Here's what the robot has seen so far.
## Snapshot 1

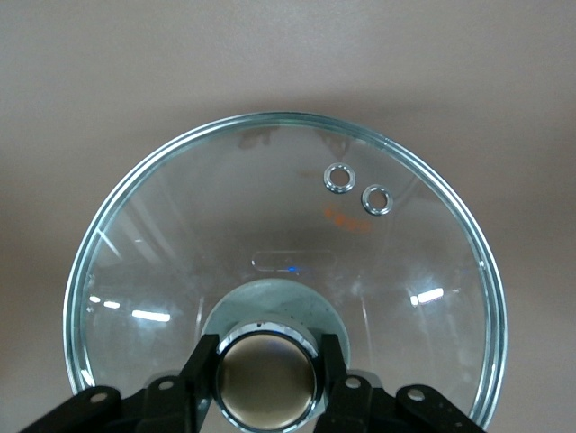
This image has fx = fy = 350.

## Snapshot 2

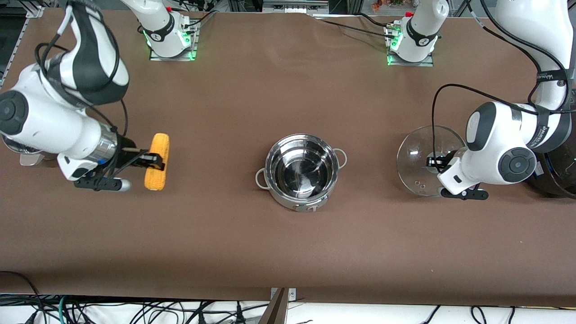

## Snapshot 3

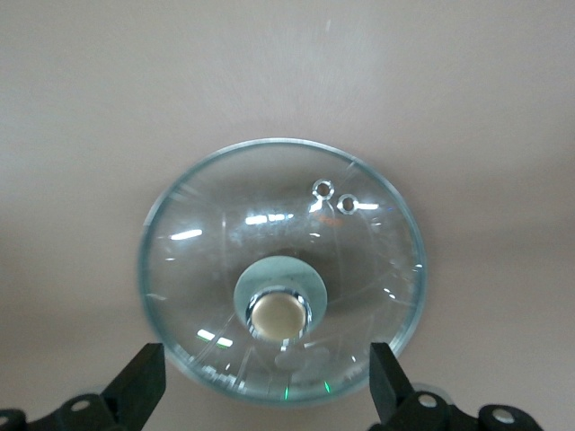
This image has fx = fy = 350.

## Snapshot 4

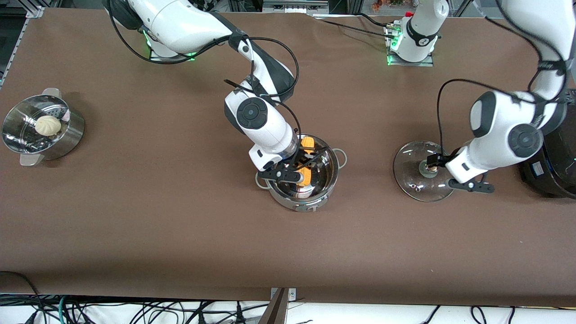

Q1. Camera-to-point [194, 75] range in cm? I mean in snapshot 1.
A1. 25.5

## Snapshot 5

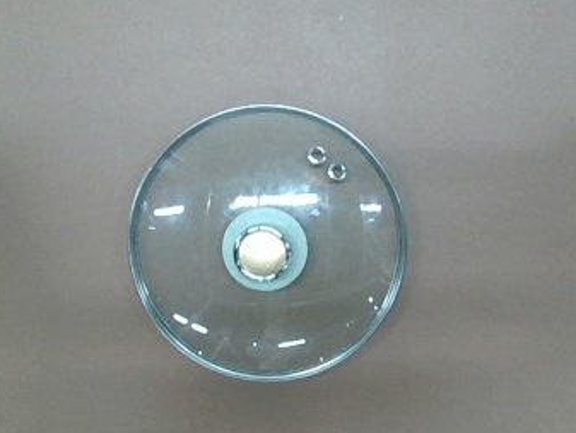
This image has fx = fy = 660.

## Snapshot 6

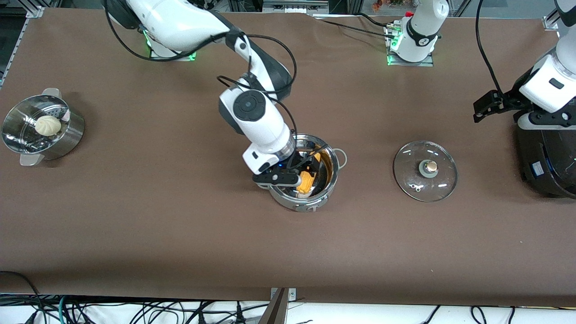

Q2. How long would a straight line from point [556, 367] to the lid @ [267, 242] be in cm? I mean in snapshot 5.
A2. 27.7

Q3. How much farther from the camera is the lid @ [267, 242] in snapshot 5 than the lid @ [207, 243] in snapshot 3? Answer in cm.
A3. 24.6

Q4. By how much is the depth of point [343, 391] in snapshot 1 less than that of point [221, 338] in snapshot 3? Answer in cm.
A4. 19.3

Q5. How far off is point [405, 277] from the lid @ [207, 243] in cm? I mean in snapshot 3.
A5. 16.5

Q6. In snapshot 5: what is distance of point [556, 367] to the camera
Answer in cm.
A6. 57.4

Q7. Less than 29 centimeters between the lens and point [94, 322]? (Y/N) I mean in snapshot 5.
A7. N

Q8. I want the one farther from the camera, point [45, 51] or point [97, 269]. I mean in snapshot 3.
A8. point [97, 269]

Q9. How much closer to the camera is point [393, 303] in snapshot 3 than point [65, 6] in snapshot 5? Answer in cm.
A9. 26.1

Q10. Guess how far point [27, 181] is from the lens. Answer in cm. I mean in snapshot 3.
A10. 27.0

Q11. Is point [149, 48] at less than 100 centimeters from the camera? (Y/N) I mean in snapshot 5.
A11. Y

